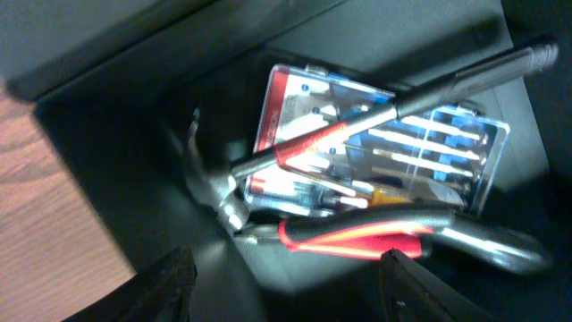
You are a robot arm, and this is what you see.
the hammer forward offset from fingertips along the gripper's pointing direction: 5.6 cm.
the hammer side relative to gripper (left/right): Left.
